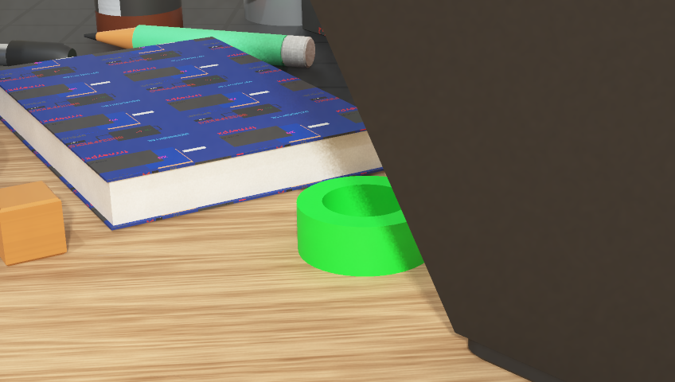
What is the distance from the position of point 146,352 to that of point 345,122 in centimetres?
17.3

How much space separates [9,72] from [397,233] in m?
0.272

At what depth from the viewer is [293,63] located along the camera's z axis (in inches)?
25.98

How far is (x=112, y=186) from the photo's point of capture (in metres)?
0.445

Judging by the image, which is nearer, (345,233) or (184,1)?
(345,233)

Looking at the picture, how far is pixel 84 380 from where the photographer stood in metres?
0.346

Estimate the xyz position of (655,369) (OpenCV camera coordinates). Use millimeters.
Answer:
(79, 45, 289)

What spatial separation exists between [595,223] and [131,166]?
23.8 centimetres

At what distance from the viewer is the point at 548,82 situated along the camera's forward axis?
0.238 m

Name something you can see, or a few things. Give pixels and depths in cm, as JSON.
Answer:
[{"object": "book", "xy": [180, 129], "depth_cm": 49.7}]

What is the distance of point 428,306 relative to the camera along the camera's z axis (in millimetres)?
386

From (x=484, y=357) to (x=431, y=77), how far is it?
0.116 m

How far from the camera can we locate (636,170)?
23.8 cm

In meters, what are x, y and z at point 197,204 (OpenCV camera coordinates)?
(-0.057, 0.006, 0.466)

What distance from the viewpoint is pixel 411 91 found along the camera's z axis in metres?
0.275

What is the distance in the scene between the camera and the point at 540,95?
242mm

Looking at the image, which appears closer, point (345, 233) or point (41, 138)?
point (345, 233)

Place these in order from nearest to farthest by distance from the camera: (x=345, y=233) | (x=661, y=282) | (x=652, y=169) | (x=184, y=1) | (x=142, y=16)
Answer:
(x=652, y=169) < (x=661, y=282) < (x=345, y=233) < (x=142, y=16) < (x=184, y=1)
